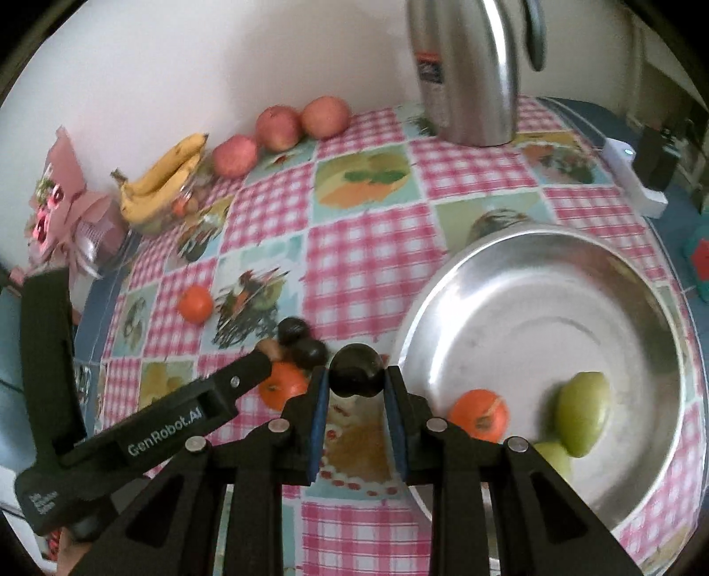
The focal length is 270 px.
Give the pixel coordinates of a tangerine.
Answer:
[479,414]

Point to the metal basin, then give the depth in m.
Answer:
(523, 247), 0.165 m

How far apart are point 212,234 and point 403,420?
34.3cm

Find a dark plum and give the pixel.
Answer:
(356,370)

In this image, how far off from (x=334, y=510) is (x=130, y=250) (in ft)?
1.981

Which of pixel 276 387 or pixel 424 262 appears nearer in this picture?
pixel 276 387

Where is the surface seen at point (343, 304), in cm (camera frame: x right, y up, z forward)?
(-0.8, 0.0, 21.7)

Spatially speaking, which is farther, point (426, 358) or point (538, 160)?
point (538, 160)

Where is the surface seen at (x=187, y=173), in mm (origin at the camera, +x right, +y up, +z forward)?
(-265, 210, 339)

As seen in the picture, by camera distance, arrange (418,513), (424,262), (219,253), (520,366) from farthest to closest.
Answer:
(219,253), (424,262), (520,366), (418,513)

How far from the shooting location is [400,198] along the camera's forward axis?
9.72 inches

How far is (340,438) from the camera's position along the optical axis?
172 millimetres

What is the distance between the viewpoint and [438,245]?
21.4 centimetres

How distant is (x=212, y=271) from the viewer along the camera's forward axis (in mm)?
289

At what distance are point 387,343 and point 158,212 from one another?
0.421 m

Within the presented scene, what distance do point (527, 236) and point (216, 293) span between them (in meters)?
0.298

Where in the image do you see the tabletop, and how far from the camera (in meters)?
(367, 257), 0.229 meters

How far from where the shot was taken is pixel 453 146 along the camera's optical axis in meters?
0.266

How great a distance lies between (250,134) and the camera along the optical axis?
37.9 cm

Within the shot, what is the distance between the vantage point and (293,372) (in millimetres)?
181

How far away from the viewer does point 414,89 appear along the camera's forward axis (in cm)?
32.3
